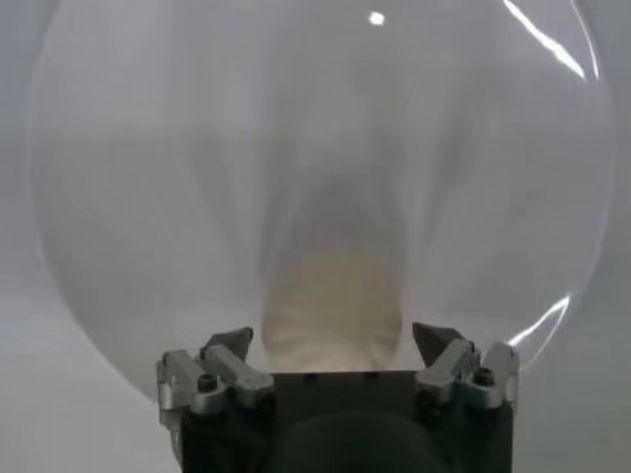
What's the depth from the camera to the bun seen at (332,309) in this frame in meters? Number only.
0.246
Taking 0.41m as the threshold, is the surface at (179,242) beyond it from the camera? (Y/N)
N.
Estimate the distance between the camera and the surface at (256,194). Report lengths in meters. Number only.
0.243
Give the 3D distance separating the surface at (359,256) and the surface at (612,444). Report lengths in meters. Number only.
0.217
